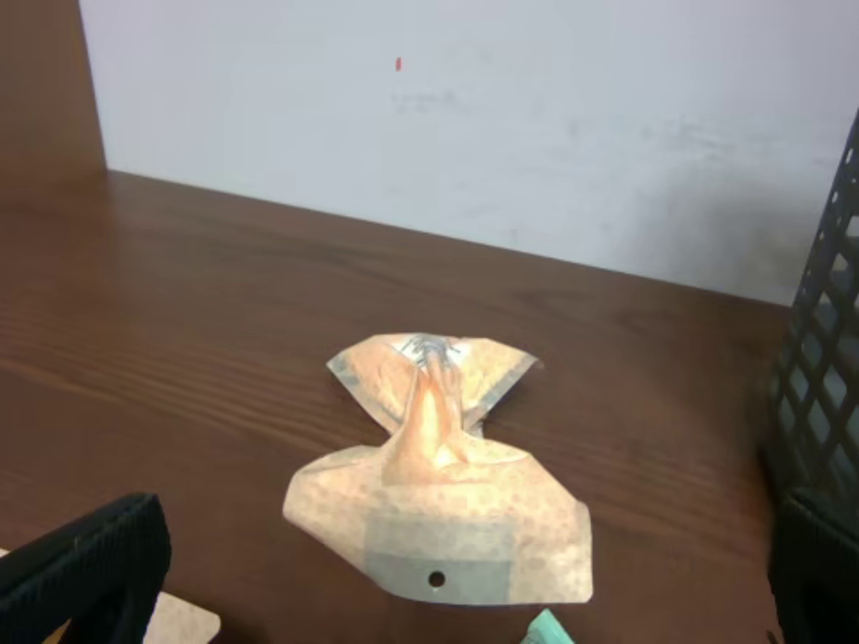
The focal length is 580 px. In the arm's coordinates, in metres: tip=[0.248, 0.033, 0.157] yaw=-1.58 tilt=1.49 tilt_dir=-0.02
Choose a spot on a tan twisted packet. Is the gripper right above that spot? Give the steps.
Tan twisted packet: pixel (441, 508)
Spot straight below the gripper: below the image
Error right in the image ~ 0.017 m
Error up in the image ~ 0.118 m
Image right, in the arm's axes = (cos(yaw), sin(yaw)) = (cos(-1.58), sin(-1.58)) = (-0.009, -1.000)
Image up, in the arm's axes = (-sin(yaw), cos(yaw)) = (1.000, -0.009)
Move = error right * image right + error up * image up = 0.017 * (-0.009, -1.000) + 0.118 * (1.000, -0.009) = (0.118, -0.018) m
Goal = tip + move = (0.248, 0.033) + (0.118, -0.018) = (0.366, 0.015) m
Distance to move = sqrt(0.118**2 + (-0.018)**2) = 0.119 m
Lined up (within 0.02 m)? 0.119 >= 0.02, so no
